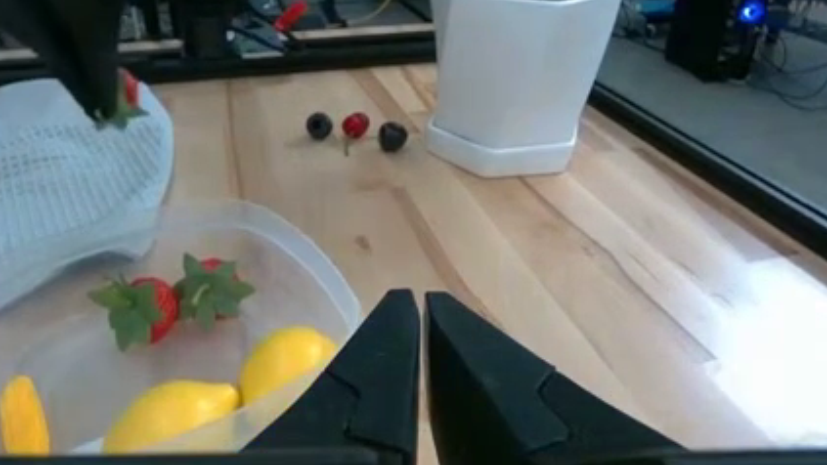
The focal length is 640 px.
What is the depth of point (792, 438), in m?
0.27
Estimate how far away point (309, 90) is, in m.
0.63
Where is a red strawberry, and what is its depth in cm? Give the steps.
Pixel: (139, 301)
Edge pixels: (109, 324), (172, 292)
Apparent size = √((172 - 109)² + (324 - 292)²) = 71 px
True size ≈ 3.3 cm
Depth = focal length × true size / apparent size = 640 × 3.3 / 71 = 29.7 cm
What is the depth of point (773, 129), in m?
2.57
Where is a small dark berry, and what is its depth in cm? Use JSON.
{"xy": [391, 133], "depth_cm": 50.9}
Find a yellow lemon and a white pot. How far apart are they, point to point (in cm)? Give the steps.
Yellow lemon: pixel (178, 405), depth ≈ 22.0 cm
White pot: pixel (522, 45), depth ≈ 42.3 cm
Difference in the image plane ≈ 24.3 cm
Depth difference = 42.3 - 22.0 = 20.3 cm
Distance = √(difference in the image plane² + depth difference²) = √(24.3² + 20.3²) = 31.7 cm
